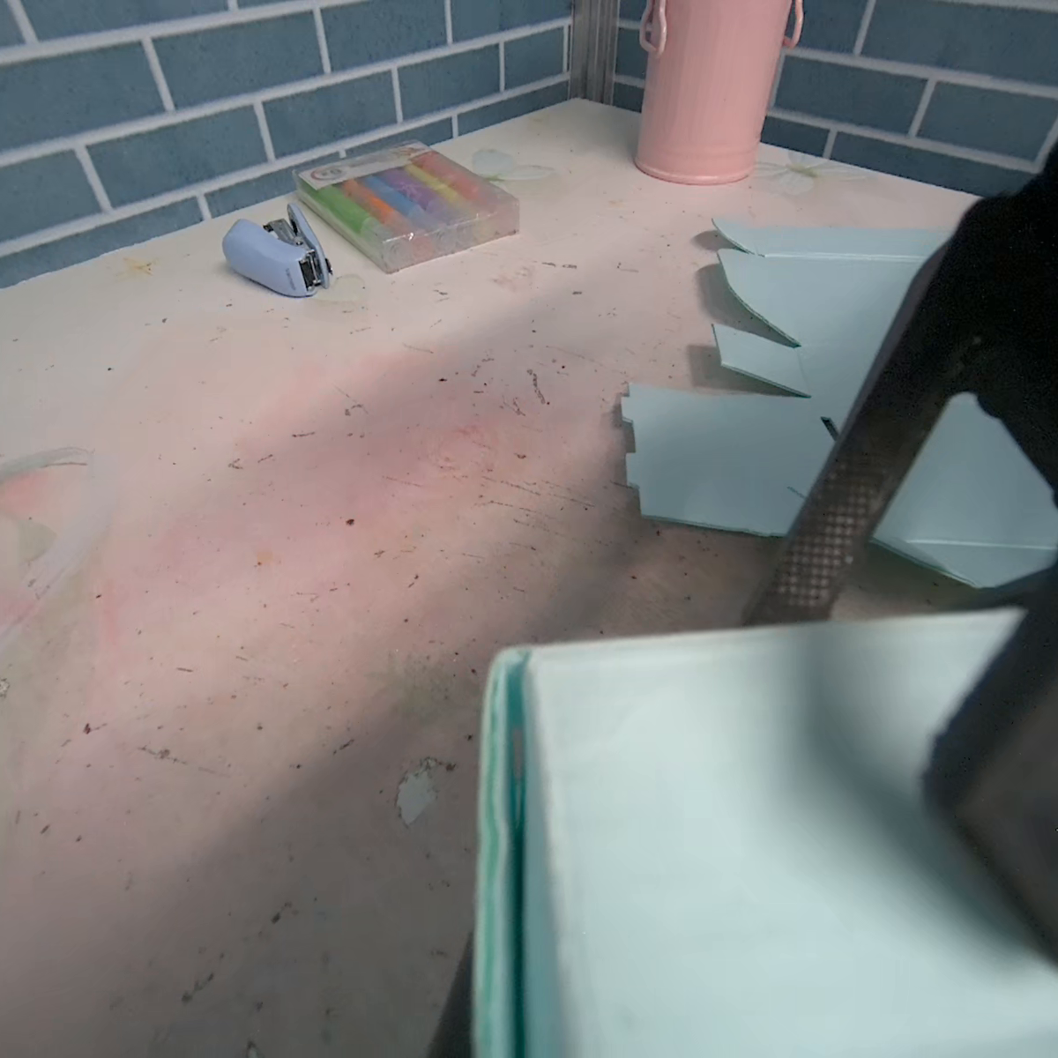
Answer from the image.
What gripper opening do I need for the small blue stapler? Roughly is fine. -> Probably around 5 cm.
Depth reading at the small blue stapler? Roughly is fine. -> I'd estimate 33 cm.
